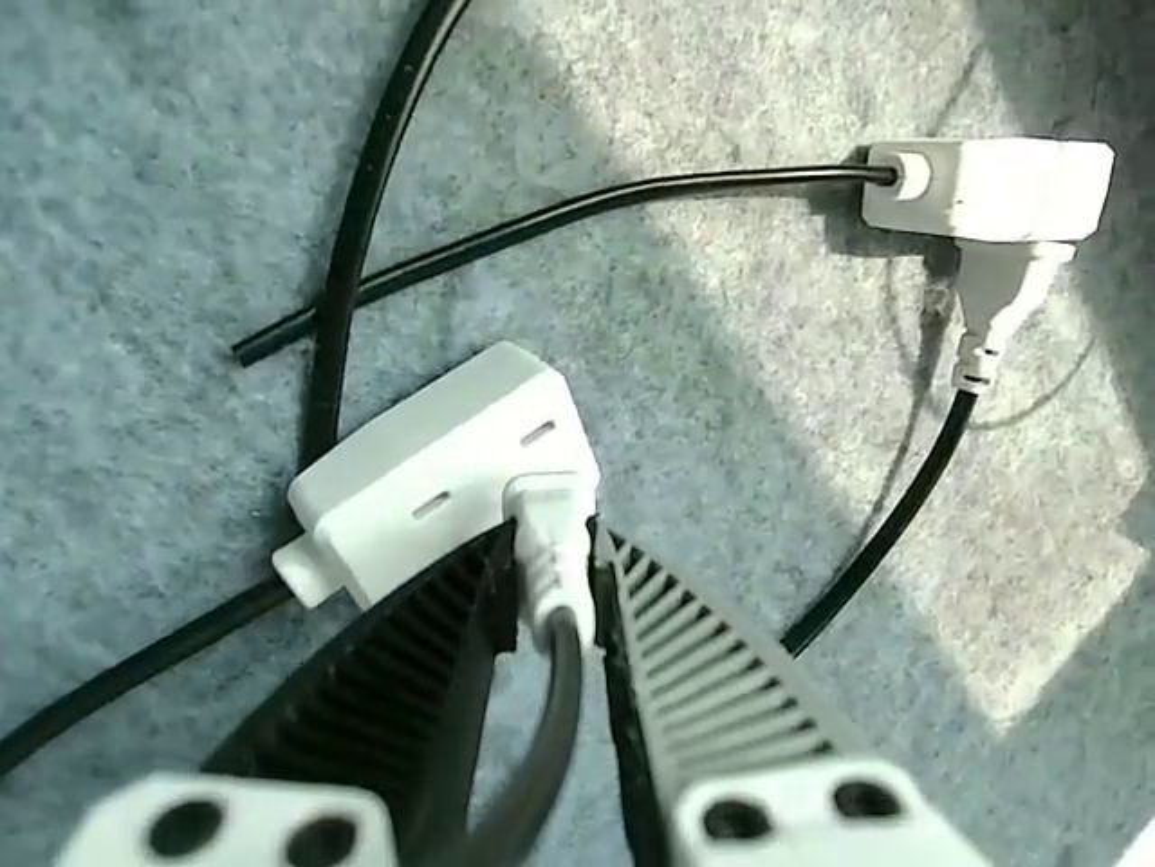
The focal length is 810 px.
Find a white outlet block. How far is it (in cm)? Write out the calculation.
Pixel: (425, 479)
Edges: (273, 565), (571, 398)
Apparent size = √((571 − 273)² + (565 − 398)²) = 342 px
Real size ≈ 5.9 cm
Depth = focal length × real size ÷ apparent size = 810 × 5.9 ÷ 342 = 14.0 cm
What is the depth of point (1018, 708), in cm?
27.8
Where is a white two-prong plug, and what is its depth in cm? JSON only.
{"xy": [547, 524], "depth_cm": 12.4}
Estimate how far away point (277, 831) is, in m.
0.070
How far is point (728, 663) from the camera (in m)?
0.095
